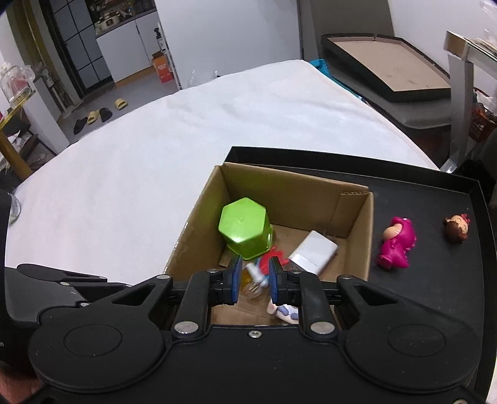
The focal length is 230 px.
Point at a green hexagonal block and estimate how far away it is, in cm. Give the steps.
Location: (245, 227)
Edges: (234, 202), (258, 255)
Apparent size = sqrt((258 - 234)^2 + (255 - 202)^2) = 58 px
True size: about 6.3 cm
Depth = focal length * true size / apparent size = 230 * 6.3 / 58 = 25.0 cm
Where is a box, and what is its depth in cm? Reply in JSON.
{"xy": [159, 59], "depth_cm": 171.8}
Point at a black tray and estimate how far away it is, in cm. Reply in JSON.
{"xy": [446, 277], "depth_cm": 21.8}
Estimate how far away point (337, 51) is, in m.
0.571
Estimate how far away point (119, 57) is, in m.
1.926
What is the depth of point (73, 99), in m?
2.239
